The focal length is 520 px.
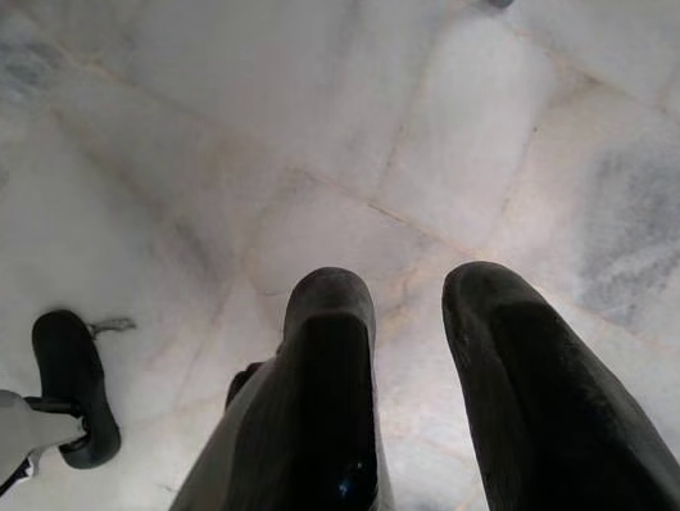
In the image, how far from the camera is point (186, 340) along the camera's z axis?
2.104ft

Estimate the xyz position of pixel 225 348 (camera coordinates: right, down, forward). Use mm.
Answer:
(-143, 116, 642)

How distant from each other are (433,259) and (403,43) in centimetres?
26.6

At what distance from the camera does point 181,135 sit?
63.3 centimetres

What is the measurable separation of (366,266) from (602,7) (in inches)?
16.73

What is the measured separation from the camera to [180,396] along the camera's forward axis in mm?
644

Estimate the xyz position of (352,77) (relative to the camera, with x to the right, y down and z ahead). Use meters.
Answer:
(0.015, -0.216, 0.631)

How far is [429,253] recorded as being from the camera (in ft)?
2.094

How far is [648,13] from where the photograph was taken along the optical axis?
62.7 centimetres

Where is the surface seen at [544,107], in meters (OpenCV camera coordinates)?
(0.250, -0.181, 0.632)

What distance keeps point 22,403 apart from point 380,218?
0.421 metres

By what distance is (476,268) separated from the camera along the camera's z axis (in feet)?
0.340

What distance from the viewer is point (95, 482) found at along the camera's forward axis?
650mm

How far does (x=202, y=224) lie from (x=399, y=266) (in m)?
0.249

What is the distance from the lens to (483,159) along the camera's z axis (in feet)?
2.082

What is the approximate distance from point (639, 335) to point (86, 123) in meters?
0.735

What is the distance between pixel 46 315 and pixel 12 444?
0.791 feet

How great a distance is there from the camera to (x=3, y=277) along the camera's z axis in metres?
0.638
